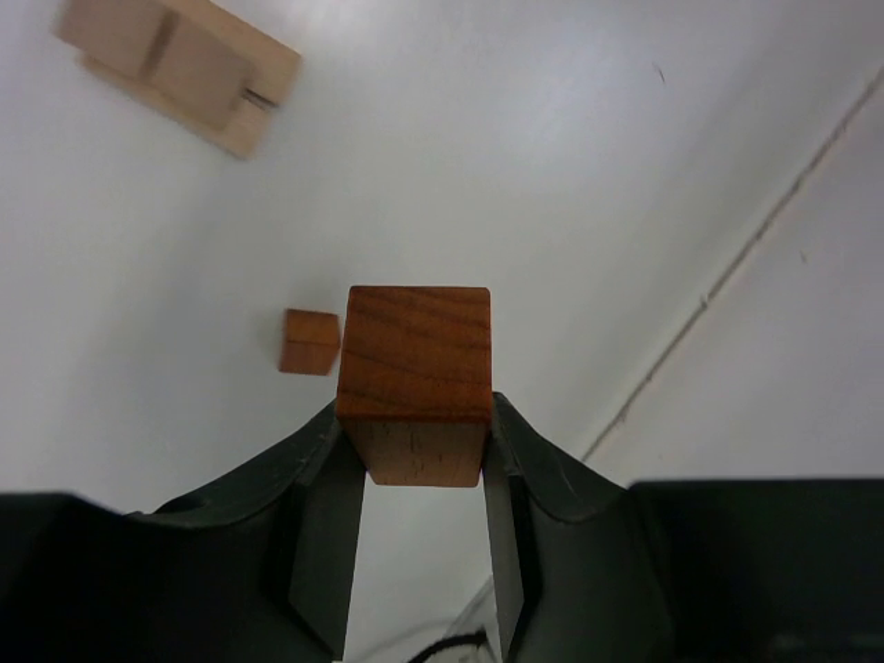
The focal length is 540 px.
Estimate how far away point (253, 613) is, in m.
0.064
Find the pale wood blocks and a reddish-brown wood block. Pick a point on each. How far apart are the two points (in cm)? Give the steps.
Pale wood blocks: pixel (180, 62), depth ≈ 20.9 cm
Reddish-brown wood block: pixel (416, 352), depth ≈ 10.7 cm
Gap across the image ≈ 14.7 cm
Depth gap = 20.9 - 10.7 = 10.2 cm
Straight-line distance = √(gap across the image² + depth gap²) = √(14.7² + 10.2²) = 17.9 cm
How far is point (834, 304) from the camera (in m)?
0.398
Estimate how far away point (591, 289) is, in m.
0.348
